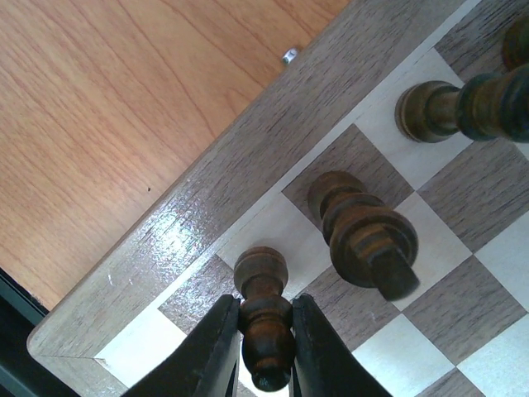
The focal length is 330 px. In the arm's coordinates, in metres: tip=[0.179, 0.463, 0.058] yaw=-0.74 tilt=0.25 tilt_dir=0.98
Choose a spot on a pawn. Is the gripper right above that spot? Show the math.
Pawn: at (488, 109)
Spot straight below the gripper: (268, 312)
Error right in the image ~ 0.042 m
Error up in the image ~ 0.057 m
Image right, in the arm's axes = (cos(yaw), sin(yaw)) = (cos(-0.74), sin(-0.74)) = (0.738, -0.674)
Image up, in the arm's axes = (-sin(yaw), cos(yaw)) = (0.674, 0.738)
Move = error right * image right + error up * image up = 0.042 * (0.738, -0.674) + 0.057 * (0.674, 0.738) = (0.069, 0.014) m
Goal = tip + move = (0.179, 0.463) + (0.069, 0.014) = (0.248, 0.477) m
Distance to move = sqrt(0.069**2 + 0.014**2) = 0.070 m
Lined up (within 0.02 m)? 0.070 >= 0.02, so no
